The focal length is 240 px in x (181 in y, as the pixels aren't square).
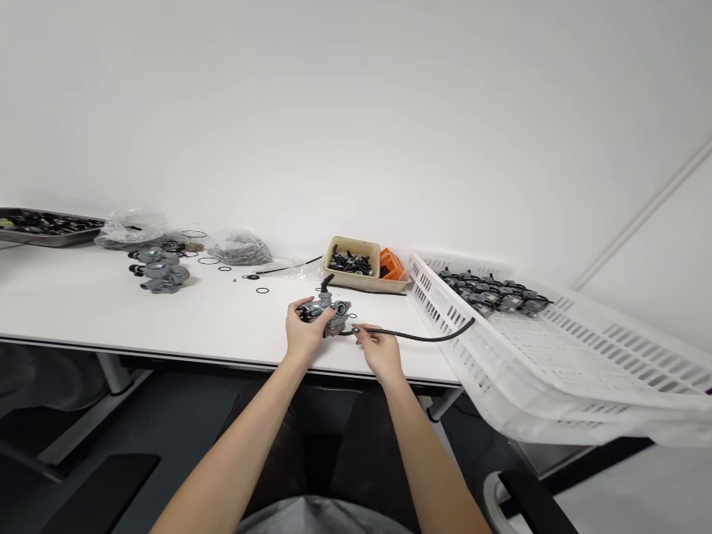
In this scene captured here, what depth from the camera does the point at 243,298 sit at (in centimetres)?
56.6

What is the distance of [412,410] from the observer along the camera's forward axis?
312 mm

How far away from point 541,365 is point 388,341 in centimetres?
36.8

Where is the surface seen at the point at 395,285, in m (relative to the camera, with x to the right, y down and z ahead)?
(0.112, 0.071, 0.684)

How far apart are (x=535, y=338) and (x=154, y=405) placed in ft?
4.521

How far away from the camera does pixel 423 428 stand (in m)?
0.301

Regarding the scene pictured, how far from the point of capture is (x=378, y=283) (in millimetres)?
670

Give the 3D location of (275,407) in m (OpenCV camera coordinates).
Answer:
(-0.099, 0.229, 0.291)

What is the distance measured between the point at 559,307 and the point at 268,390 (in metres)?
0.804

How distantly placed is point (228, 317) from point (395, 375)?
0.414 m

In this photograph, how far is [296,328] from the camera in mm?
370

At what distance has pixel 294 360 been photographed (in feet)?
1.100

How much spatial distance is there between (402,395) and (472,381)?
0.458ft

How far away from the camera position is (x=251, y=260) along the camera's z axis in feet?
2.304

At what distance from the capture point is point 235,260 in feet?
2.214

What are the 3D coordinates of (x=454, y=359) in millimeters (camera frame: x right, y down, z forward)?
(182, 227, 443)

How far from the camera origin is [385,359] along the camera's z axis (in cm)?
35.8
